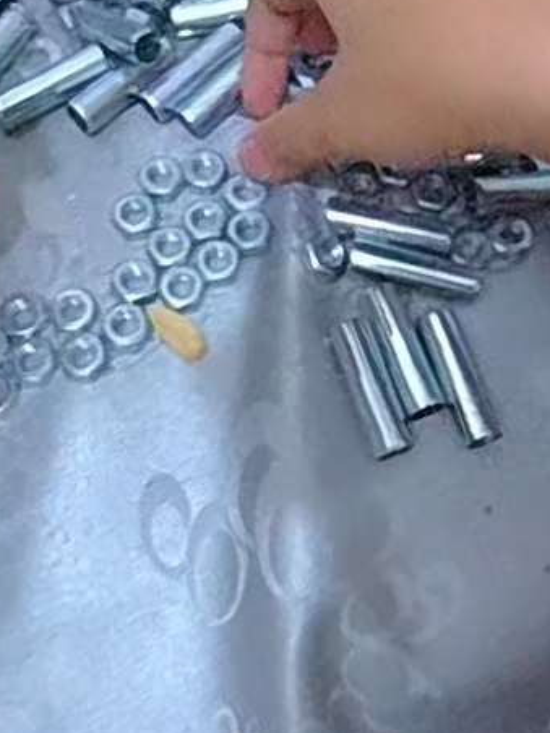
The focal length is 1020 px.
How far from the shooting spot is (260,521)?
271 millimetres

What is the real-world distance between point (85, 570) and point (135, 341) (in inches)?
2.53

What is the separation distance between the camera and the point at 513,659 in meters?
0.273

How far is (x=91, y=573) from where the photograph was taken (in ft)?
0.896

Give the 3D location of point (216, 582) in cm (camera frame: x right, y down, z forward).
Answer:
(-1.5, 5.5, 27.1)

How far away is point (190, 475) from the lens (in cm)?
28.1

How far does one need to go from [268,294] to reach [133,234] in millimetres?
45

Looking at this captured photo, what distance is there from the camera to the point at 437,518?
279 mm

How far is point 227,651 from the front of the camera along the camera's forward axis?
0.265 metres

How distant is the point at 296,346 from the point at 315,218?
0.042 metres

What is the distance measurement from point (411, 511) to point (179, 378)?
0.074 m

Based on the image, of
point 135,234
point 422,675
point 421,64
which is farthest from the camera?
point 135,234

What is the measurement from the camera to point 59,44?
32.8 centimetres

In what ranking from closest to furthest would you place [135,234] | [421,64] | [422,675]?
[421,64]
[422,675]
[135,234]

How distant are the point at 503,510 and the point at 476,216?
0.088 metres

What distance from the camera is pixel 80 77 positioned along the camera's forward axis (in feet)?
1.052

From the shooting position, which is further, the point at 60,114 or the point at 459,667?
the point at 60,114

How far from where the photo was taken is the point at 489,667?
271 millimetres

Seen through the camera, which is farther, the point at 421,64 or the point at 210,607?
the point at 210,607

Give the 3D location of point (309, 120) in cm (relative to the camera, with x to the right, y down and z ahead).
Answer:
(0.9, -6.6, 26.6)

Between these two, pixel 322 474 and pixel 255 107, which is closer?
pixel 322 474

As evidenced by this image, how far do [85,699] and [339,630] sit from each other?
0.215 feet

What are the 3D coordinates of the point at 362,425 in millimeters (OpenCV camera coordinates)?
(24, 16, 283)
